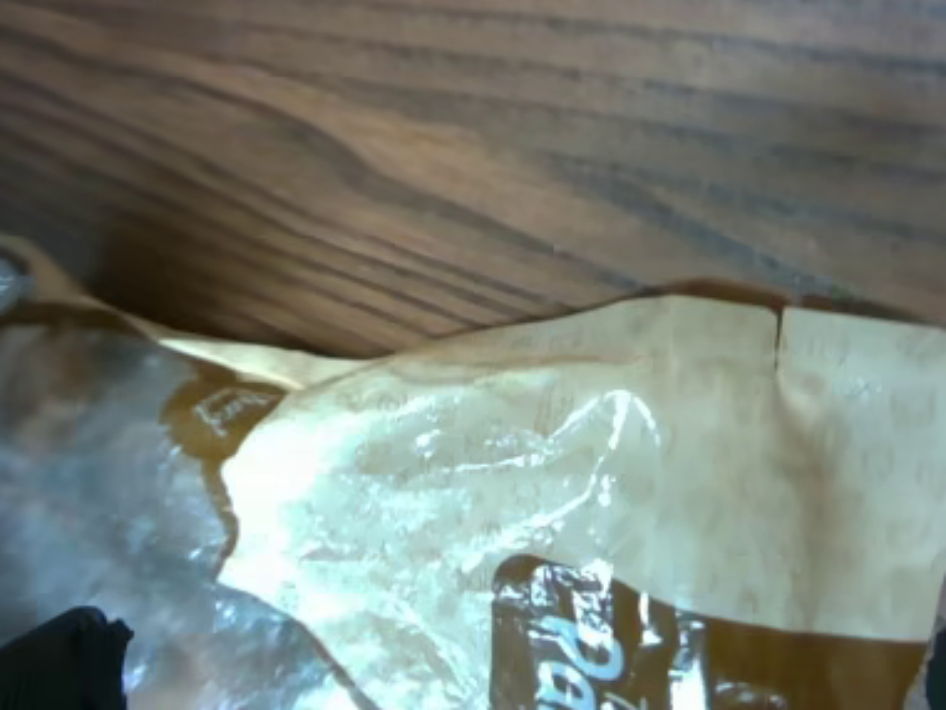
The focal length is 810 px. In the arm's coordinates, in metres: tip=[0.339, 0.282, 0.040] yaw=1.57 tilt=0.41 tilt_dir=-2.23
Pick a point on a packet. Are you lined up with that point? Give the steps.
Packet: pixel (517, 567)
Where the gripper would land: (615, 551)
Error right in the image ≈ -0.016 m
Error up in the image ≈ -0.005 m
Image right, in the arm's axes = (cos(yaw), sin(yaw)) = (cos(1.57), sin(1.57)) = (0.001, 1.000)
Image up, in the arm's axes = (-sin(yaw), cos(yaw)) = (-1.000, 0.001)
Move = error right × image right + error up × image up = -0.016 × (0.001, 1.000) + (-0.005) × (-1.000, 0.001) = (0.005, -0.016) m
Target = tip + move = (0.339, 0.282) + (0.005, -0.016) = (0.344, 0.266) m
Length of the move = √(0.005² + (-0.016)²) = 0.017 m
Lined up (within 0.02 m)? 0.017 < 0.02, so yes
